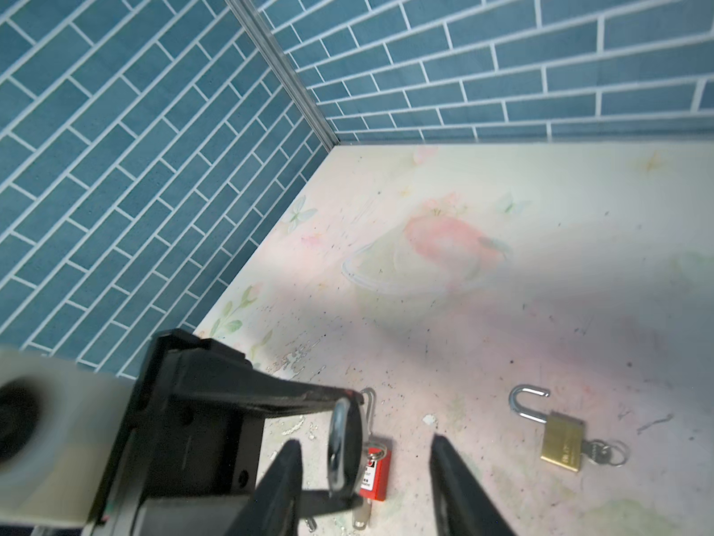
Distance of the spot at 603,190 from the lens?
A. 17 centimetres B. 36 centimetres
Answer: B
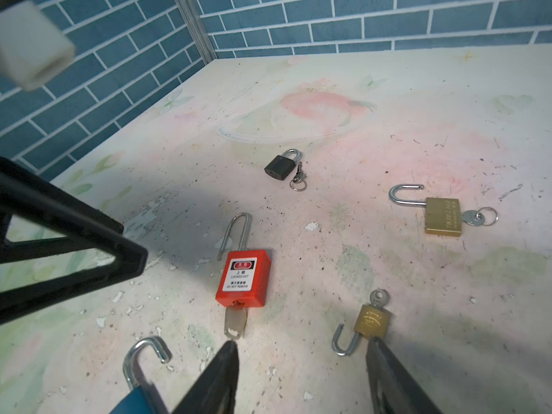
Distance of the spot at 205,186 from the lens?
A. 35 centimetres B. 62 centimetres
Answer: A
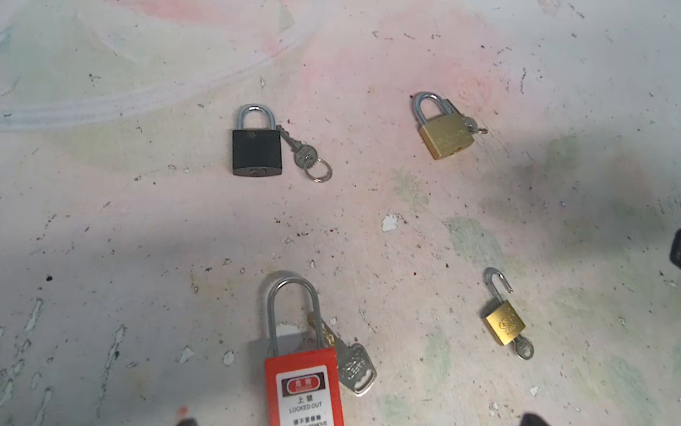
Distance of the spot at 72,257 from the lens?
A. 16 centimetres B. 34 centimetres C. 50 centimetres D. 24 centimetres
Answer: D
